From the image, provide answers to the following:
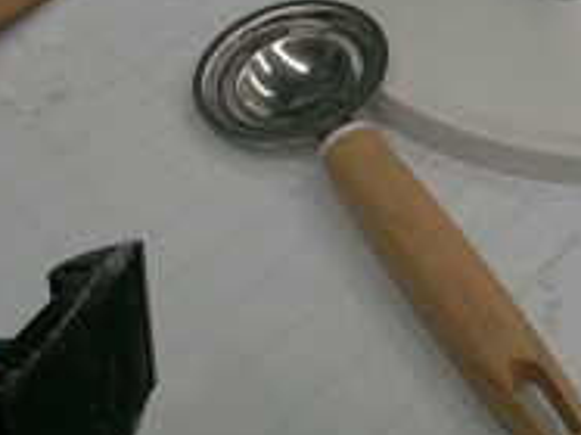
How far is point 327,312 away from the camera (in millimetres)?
195

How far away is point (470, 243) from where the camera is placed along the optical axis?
0.208 m

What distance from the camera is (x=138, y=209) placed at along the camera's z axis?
0.747ft

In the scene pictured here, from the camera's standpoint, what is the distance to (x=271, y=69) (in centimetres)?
25.6

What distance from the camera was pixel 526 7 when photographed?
0.893 feet

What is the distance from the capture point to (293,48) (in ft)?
0.856

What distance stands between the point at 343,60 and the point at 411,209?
81 mm

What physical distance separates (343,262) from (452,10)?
0.128m

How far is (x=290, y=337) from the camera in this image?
0.624 feet

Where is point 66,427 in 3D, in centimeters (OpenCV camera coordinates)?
(-2.4, 2.3, 7.4)

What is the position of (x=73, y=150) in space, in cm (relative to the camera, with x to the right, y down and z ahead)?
(-7.8, -2.4, 25.0)

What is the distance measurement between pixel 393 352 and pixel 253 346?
39mm

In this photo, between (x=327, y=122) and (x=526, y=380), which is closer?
(x=526, y=380)

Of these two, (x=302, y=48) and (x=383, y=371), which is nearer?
(x=383, y=371)

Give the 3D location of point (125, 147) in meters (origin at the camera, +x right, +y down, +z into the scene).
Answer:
(-0.059, -0.025, 0.249)

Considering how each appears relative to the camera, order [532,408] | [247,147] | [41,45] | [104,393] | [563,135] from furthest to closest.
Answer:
[41,45]
[247,147]
[563,135]
[532,408]
[104,393]

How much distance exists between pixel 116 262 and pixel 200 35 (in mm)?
220

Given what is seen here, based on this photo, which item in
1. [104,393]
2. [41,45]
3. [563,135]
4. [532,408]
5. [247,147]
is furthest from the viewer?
[41,45]

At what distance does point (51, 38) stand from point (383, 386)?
21.5 cm

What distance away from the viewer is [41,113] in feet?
0.872

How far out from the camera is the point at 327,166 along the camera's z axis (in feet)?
0.703

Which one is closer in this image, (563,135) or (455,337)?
(455,337)

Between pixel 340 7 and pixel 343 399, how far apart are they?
0.155 m
